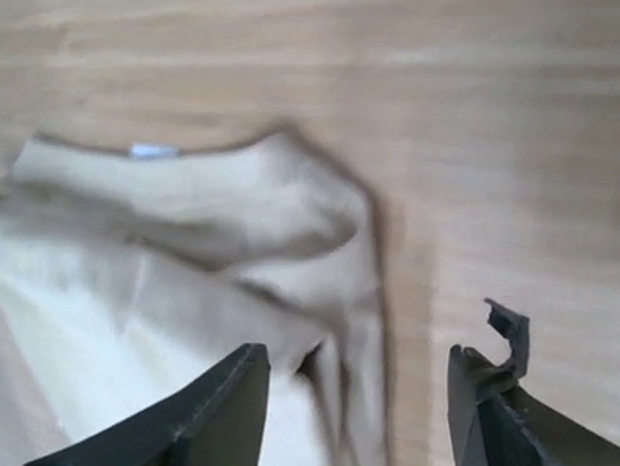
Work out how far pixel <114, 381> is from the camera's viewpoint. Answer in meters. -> 0.28
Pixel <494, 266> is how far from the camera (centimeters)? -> 18
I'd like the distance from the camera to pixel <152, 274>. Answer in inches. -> 9
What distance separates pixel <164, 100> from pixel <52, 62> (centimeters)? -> 7
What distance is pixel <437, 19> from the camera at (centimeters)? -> 16
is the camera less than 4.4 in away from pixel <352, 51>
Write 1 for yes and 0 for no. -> 0
